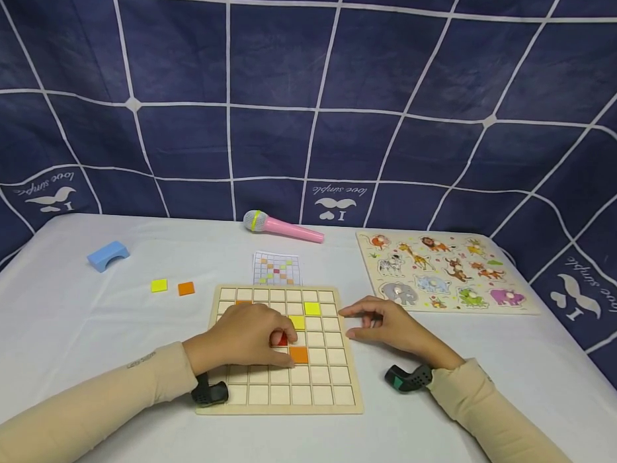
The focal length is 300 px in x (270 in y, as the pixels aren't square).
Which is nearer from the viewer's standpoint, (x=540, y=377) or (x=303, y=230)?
(x=540, y=377)

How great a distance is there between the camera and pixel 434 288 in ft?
1.986

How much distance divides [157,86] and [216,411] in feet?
1.759

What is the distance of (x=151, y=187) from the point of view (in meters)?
0.597

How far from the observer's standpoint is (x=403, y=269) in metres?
0.633

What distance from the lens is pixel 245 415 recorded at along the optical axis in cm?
38.8

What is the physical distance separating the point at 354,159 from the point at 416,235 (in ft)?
0.842

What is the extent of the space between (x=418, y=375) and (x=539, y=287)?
36.6 centimetres

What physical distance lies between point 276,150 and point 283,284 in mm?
283

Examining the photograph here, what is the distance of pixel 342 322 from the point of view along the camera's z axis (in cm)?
51.6

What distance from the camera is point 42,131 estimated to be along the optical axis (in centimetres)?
49.1

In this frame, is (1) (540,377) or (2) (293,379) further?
(1) (540,377)

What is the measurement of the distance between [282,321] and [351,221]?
1.223ft

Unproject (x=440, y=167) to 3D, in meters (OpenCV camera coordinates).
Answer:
(0.253, -0.138, 0.618)

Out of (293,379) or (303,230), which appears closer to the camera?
(293,379)

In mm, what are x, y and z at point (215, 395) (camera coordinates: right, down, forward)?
(-117, 227, 370)

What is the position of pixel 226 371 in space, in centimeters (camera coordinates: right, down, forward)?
(-11.8, 22.3, 42.6)

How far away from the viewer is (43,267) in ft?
1.665

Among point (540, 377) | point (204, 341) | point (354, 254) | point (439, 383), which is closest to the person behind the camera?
point (204, 341)

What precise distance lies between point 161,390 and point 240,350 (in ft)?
0.319

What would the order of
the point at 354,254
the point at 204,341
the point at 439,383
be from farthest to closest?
the point at 354,254
the point at 439,383
the point at 204,341

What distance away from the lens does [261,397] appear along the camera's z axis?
1.327ft

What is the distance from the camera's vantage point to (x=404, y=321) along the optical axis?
472 millimetres
